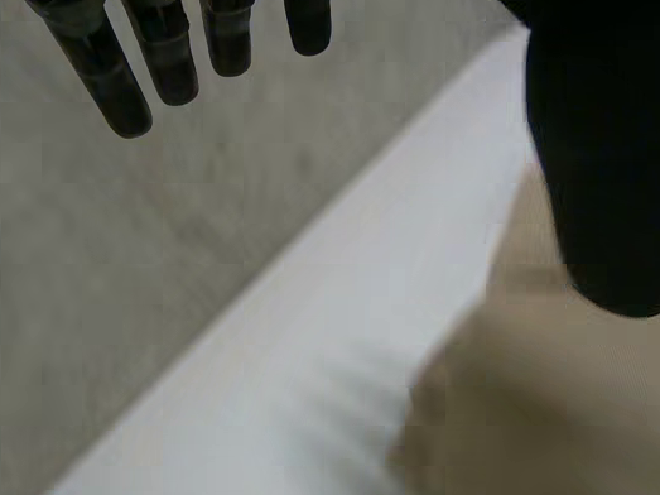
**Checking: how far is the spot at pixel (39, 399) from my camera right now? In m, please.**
0.556

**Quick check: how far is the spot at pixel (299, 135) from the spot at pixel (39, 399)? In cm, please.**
46.1

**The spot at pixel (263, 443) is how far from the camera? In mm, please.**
369

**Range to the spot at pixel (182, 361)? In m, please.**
0.614

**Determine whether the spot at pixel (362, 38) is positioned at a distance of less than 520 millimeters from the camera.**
no

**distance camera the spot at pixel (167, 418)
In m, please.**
0.513

